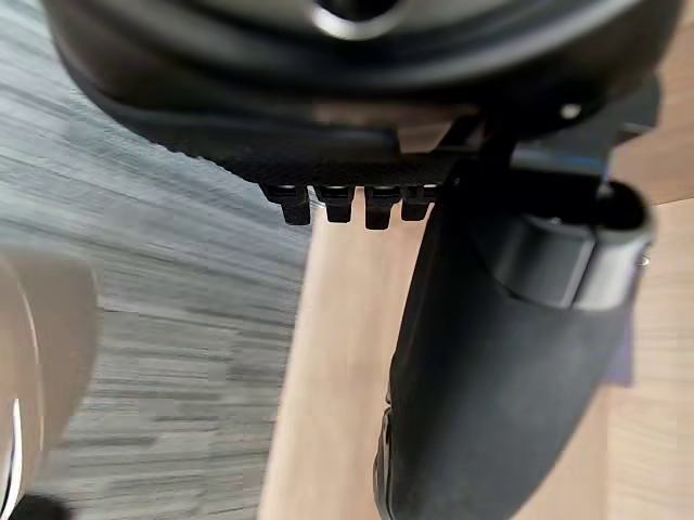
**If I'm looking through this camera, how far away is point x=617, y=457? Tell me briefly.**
The z-distance from the camera to point x=617, y=457 is 0.525m.

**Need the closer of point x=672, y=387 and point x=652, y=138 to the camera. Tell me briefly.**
Of point x=672, y=387 and point x=652, y=138, the camera is closer to point x=652, y=138.

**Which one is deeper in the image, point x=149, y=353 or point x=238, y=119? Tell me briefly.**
Comparing point x=149, y=353 and point x=238, y=119, the more distant object is point x=149, y=353.

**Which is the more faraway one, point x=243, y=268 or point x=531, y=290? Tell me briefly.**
Of the two, point x=243, y=268 and point x=531, y=290, the farther is point x=243, y=268.

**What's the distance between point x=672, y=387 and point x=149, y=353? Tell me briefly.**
A string stretched from point x=672, y=387 to point x=149, y=353 would measure 0.843m.

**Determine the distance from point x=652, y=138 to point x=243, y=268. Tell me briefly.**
From point x=652, y=138 to point x=243, y=268 it is 0.678m.

